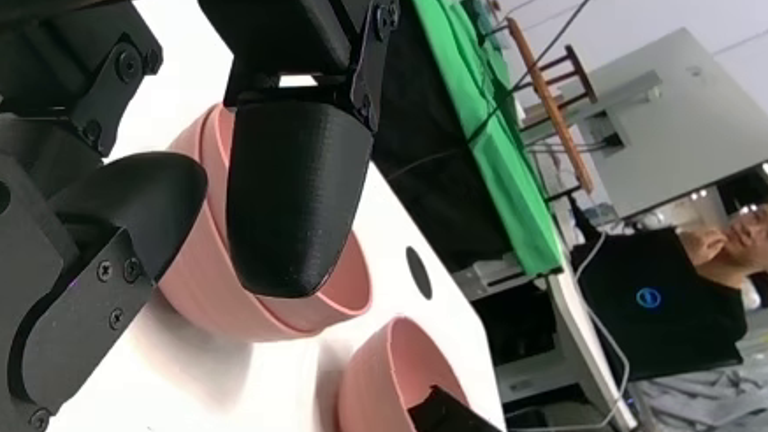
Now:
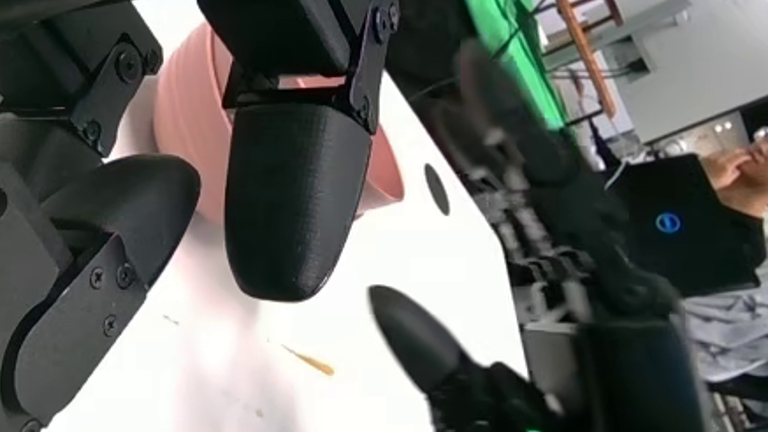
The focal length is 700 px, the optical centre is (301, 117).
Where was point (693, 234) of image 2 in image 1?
[673, 309]
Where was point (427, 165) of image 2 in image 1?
[409, 248]
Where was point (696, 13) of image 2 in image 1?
[667, 90]
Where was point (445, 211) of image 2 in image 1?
[427, 295]
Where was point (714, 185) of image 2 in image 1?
[692, 259]
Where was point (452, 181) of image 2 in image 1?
[433, 262]
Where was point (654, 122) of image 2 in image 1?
[631, 195]
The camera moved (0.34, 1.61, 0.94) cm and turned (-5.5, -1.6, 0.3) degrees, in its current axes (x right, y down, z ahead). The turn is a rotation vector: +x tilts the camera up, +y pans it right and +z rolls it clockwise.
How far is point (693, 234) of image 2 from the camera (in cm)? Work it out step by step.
Same point in image 1: (673, 309)
Lens distortion: small
Without the rotation = (673, 309) rotated by (5.5, 1.6, -0.3) degrees = (691, 239)
Shift in y = 239 - 234 = 5 px, too small to triangulate
Estimated depth: about 170.9 cm
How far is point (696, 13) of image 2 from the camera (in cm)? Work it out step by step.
Same point in image 1: (667, 90)
Lens distortion: small
Without the rotation = (667, 90) rotated by (5.5, 1.6, -0.3) degrees = (695, 19)
Shift in y = 19 - 13 = 6 px, too small to triangulate
Estimated depth: about 170.1 cm
